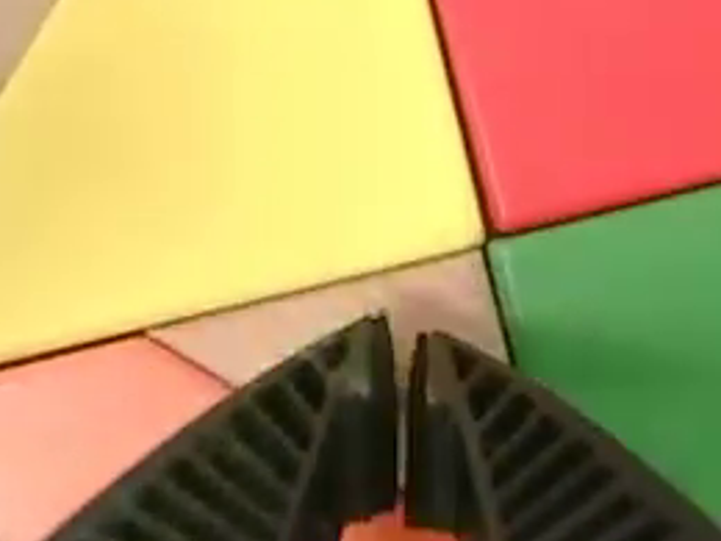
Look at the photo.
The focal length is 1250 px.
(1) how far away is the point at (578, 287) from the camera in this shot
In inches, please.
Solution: 4.9 in.
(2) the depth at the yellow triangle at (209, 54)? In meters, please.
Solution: 0.128 m.
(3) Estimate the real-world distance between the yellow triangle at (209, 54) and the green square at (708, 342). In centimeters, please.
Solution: 5.8 cm.
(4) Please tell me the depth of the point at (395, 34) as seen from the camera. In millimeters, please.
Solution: 126 mm.
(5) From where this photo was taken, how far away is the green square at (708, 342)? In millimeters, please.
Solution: 123 mm.
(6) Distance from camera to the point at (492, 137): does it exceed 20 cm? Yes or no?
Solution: No.
